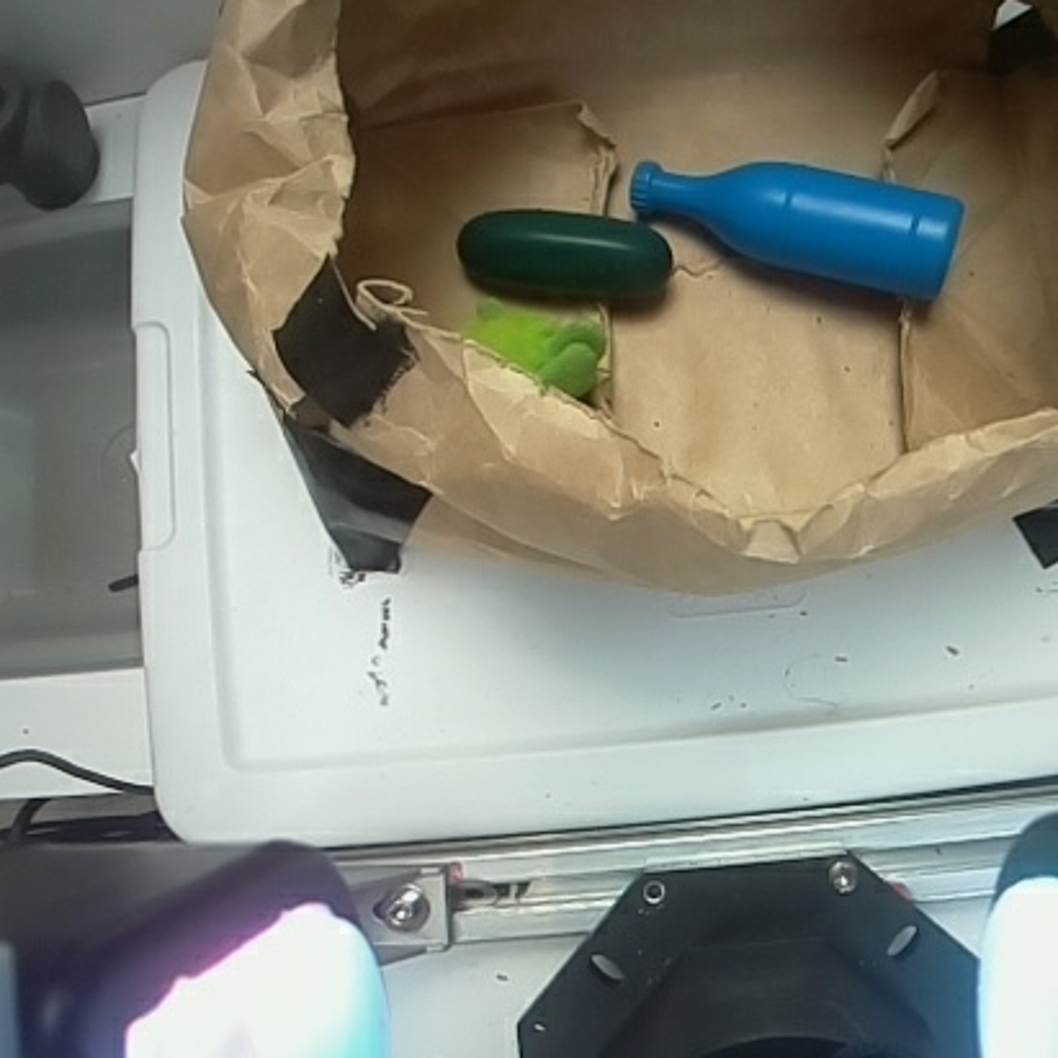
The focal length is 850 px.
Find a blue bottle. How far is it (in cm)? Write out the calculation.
Position in the image: (835, 225)
Opposite edges: (635, 177), (953, 253)
Apparent size = √((953 − 635)² + (253 − 177)²) = 327 px
Real size ≈ 10.9 cm
Depth = focal length × real size / apparent size = 850 × 10.9 / 327 = 28.3 cm
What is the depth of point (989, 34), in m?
0.28
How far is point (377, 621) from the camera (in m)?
0.29
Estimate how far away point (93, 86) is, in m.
0.32
